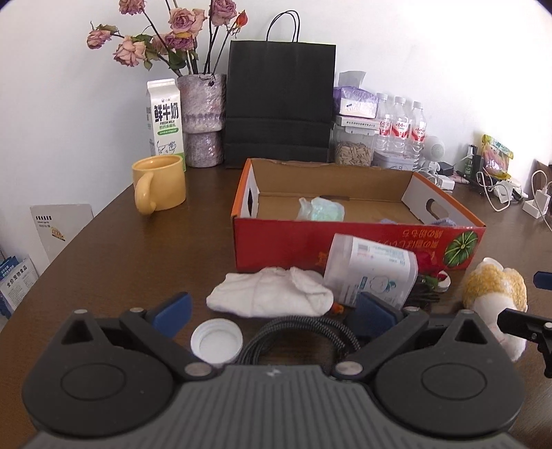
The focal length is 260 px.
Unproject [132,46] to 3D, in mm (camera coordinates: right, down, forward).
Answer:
(-292, -379, 367)

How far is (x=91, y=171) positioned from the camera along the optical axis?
717 mm

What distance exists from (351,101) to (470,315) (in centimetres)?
56.8

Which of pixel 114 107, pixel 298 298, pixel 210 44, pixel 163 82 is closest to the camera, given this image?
pixel 298 298

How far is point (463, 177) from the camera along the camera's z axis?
0.696 meters

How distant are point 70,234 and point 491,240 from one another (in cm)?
136.5

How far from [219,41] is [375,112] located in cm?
44.4

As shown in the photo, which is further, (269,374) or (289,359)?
(289,359)

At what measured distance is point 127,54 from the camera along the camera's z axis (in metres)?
0.371

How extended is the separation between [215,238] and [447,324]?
1.004ft

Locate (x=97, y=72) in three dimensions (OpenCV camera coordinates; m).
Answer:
(-0.556, -0.499, 0.552)

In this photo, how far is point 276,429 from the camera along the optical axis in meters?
0.040

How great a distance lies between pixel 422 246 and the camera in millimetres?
266

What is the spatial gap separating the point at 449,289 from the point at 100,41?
32.71 inches

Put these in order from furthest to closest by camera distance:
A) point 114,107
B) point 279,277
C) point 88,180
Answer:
point 88,180, point 114,107, point 279,277

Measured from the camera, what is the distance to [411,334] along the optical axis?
0.073 meters

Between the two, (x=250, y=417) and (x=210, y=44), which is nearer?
(x=250, y=417)

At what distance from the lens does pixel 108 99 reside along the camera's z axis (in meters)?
0.603

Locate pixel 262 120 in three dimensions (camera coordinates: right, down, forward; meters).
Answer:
(-0.029, -0.260, 0.572)

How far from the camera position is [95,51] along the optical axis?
1.683 ft

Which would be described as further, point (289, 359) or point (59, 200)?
point (59, 200)

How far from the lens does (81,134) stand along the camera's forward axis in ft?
2.126

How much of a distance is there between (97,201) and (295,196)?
2.458ft
